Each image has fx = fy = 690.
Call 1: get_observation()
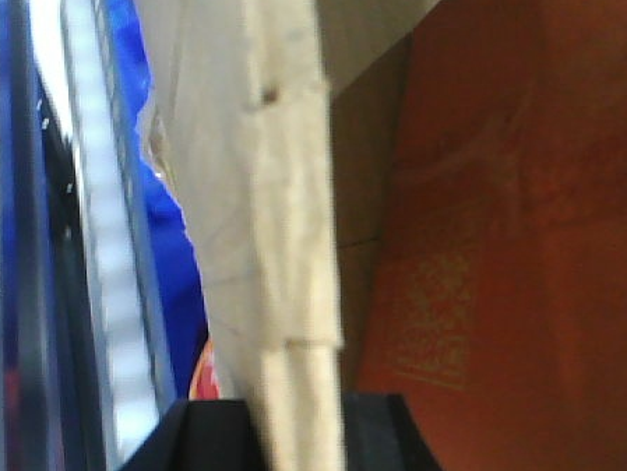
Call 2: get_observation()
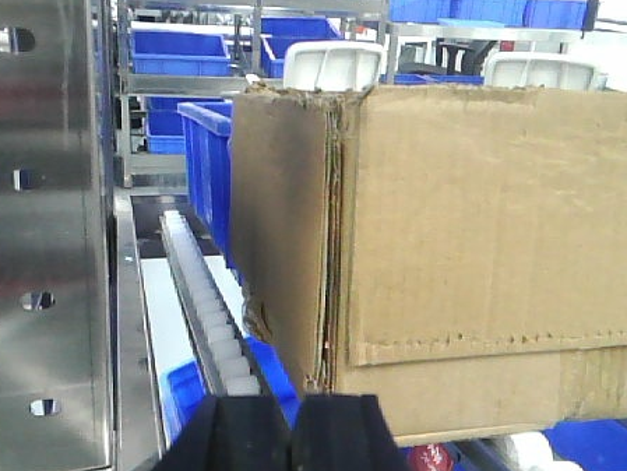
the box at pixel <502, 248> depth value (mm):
363
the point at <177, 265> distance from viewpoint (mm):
754
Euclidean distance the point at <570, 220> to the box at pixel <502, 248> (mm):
39
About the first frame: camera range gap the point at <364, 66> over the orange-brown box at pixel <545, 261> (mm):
115
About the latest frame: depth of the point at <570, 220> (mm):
367
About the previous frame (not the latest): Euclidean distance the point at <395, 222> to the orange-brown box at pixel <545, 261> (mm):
100
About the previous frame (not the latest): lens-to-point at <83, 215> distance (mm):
437
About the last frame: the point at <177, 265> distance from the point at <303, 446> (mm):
677
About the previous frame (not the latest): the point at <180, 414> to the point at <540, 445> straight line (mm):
111
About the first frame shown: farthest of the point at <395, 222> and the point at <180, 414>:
point at <395, 222>
